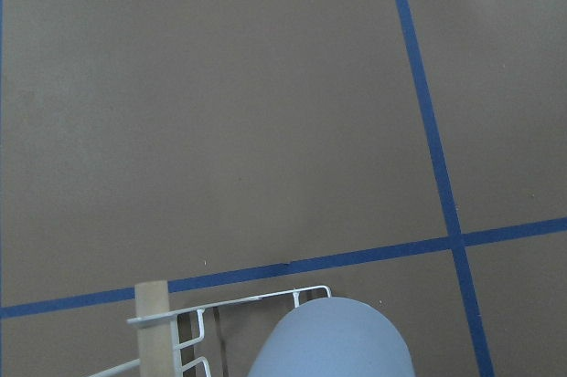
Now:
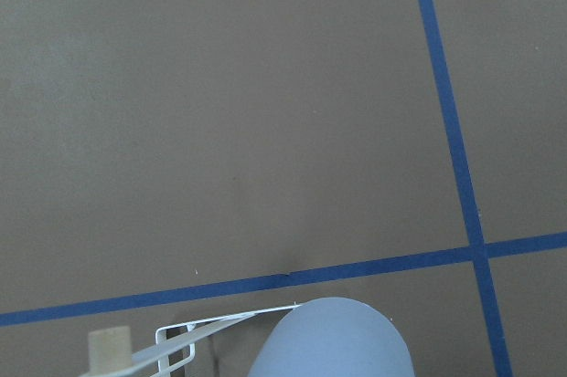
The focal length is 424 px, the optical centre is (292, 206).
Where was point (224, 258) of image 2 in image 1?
[230, 250]
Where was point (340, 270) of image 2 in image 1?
[335, 259]
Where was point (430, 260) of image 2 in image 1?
[414, 249]
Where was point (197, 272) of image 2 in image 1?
[205, 263]
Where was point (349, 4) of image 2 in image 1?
[341, 27]
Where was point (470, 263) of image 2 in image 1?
[449, 251]
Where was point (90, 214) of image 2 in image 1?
[107, 212]
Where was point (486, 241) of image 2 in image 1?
[462, 232]
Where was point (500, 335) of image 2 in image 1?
[476, 314]
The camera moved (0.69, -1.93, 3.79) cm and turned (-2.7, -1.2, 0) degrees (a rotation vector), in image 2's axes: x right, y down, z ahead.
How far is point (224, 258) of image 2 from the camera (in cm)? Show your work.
Same point in image 1: (230, 250)
Lens distortion: small
Corrected for the turn = (230, 250) rotated by (2.7, 1.2, 0) degrees = (239, 230)
Shift in y = 230 − 258 = -28 px
Pixels from centre = 230 − 206 = 24 px
Depth = (focal length × move down − pixels from centre × move ahead) ÷ shift = (424 × (-1.93) − 24 × 3.79) ÷ (-28) = (-818.32 − 90.96) ÷ (-28) = -909.28 ÷ (-28) = 32.5 cm
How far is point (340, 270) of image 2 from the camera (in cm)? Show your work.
Same point in image 1: (335, 259)
Lens distortion: small
Corrected for the turn = (335, 259) rotated by (2.7, 1.2, 0) degrees = (344, 239)
Shift in y = 239 − 270 = -31 px
Pixels from centre = 239 − 206 = 33 px
Depth = (focal length × move down − pixels from centre × move ahead) ÷ shift = (424 × (-1.93) − 33 × 3.79) ÷ (-31) = (-818.32 − 125.07) ÷ (-31) = -943.39 ÷ (-31) = 30.4 cm
